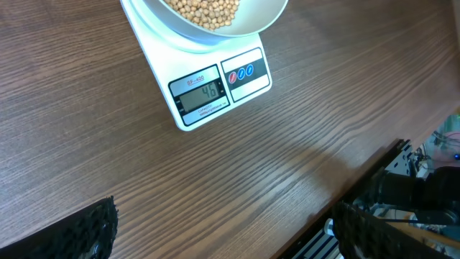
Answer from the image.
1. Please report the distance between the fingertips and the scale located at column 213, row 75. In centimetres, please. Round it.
22 cm
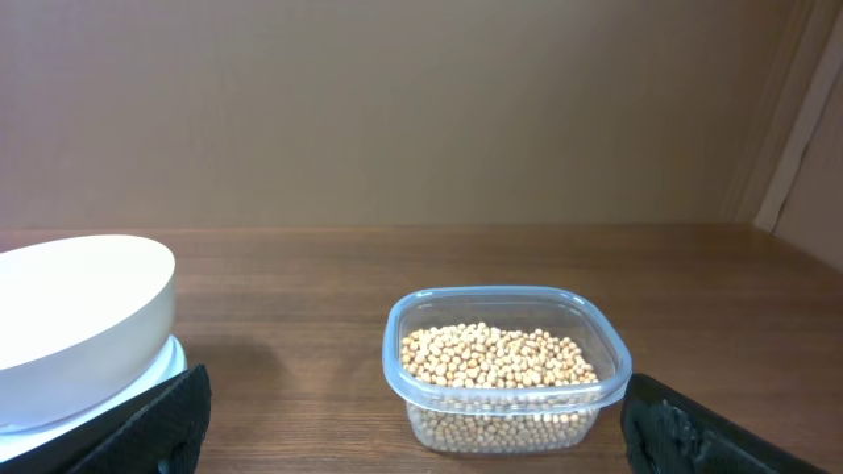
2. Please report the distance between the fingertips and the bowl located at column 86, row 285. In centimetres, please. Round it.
38 cm
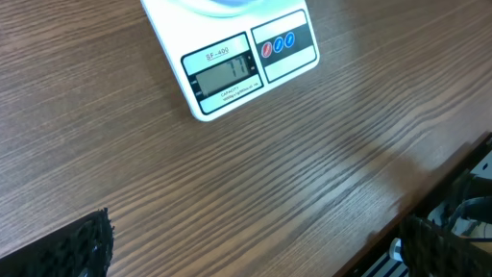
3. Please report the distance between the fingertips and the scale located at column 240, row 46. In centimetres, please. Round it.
22 cm
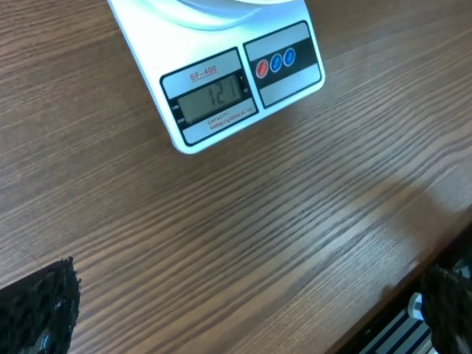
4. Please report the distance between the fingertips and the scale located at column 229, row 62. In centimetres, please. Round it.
21 cm
